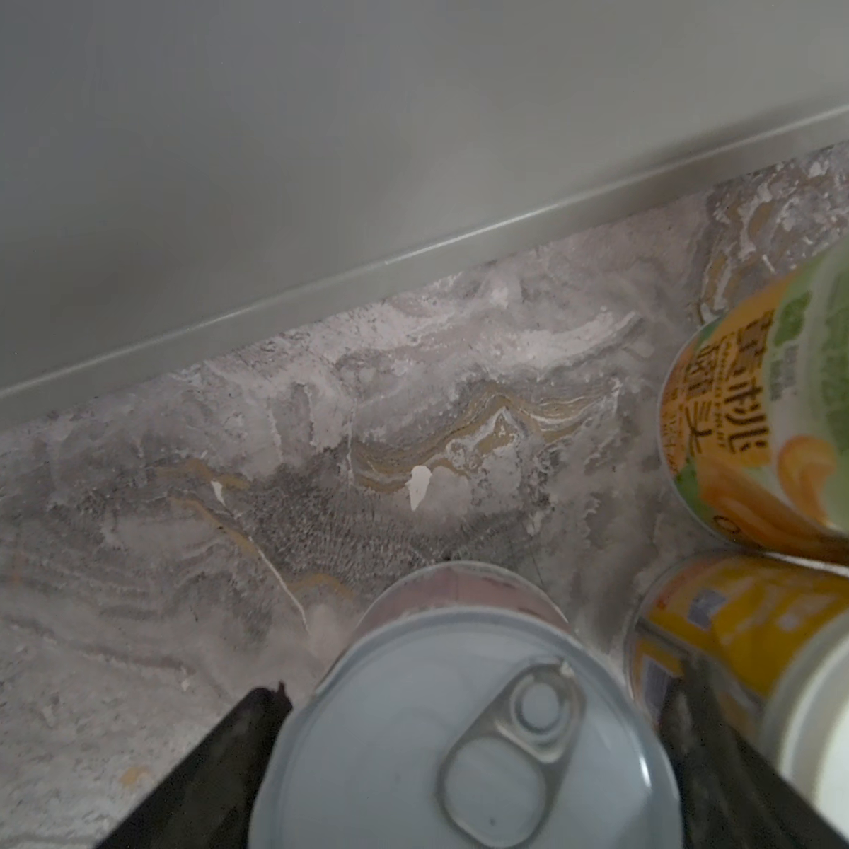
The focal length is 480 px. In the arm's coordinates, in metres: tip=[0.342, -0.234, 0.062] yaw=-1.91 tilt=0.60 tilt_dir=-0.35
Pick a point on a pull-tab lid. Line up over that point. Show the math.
Pull-tab lid: pixel (468, 735)
Going straight down, the gripper lands at: (462, 713)
Offset right in the image ≈ 0.001 m
Offset up in the image ≈ 0.004 m
Image right, in the arm's axes = (cos(yaw), sin(yaw)) = (cos(-1.91), sin(-1.91)) = (-0.333, -0.943)
Image up, in the arm's axes = (-sin(yaw), cos(yaw)) = (0.943, -0.333)
Move = offset right × image right + offset up × image up = 0.001 × (-0.333, -0.943) + 0.004 × (0.943, -0.333) = (0.003, -0.002) m
Target = tip + move = (0.342, -0.234) + (0.003, -0.002) = (0.345, -0.236) m
Distance to move = √(0.003² + (-0.002)²) = 0.004 m
Lined up before the move (within 0.02 m)? 0.004 < 0.02, so yes
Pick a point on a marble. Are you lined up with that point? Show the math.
Marble: pixel (63, 585)
Going straight down, the gripper lands at: (462, 713)
Offset right in the image ≈ -0.121 m
Offset up in the image ≈ 0.017 m
Image right, in the arm's axes = (cos(yaw), sin(yaw)) = (cos(-1.91), sin(-1.91)) = (-0.333, -0.943)
Image up, in the arm's axes = (-sin(yaw), cos(yaw)) = (0.943, -0.333)
Move = offset right × image right + offset up × image up = -0.121 × (-0.333, -0.943) + 0.017 × (0.943, -0.333) = (0.056, 0.108) m
Target = tip + move = (0.342, -0.234) + (0.056, 0.108) = (0.398, -0.126) m
Distance to move = √(0.056² + 0.108²) = 0.122 m
Lined up (within 0.02 m)? 0.122 ≥ 0.02, so no
